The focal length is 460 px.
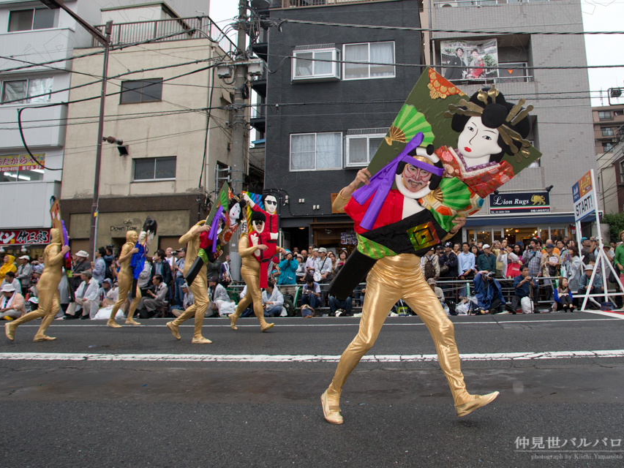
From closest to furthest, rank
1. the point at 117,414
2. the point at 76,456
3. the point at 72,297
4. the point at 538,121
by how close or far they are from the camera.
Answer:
the point at 76,456, the point at 117,414, the point at 72,297, the point at 538,121

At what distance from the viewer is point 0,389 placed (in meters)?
4.55

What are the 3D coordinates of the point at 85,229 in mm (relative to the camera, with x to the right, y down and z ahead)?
(-10234, -184, 20390)

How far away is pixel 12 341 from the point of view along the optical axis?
7.67m

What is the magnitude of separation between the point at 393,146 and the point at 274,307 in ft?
27.1

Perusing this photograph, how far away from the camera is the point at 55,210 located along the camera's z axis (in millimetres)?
8098

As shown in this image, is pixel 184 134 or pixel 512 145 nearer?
pixel 512 145

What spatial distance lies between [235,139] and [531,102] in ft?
42.5

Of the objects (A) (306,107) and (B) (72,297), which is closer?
(B) (72,297)

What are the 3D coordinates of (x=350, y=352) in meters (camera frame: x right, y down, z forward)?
(0.29, 0.91, 3.50)

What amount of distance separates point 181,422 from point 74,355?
138 inches

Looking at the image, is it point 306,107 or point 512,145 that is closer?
point 512,145

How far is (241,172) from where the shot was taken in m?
14.8

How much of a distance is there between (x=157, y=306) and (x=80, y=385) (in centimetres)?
781

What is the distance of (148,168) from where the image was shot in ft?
66.9

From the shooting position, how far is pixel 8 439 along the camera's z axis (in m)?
3.23

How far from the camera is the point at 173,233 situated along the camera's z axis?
1949 centimetres

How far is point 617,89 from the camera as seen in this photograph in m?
27.8

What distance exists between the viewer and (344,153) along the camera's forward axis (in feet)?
62.9

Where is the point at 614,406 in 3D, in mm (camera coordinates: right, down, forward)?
(2284, 1303, 3516)

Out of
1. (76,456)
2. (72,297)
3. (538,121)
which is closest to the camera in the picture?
(76,456)

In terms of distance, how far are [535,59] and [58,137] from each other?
2176 cm

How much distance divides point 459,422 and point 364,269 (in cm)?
136
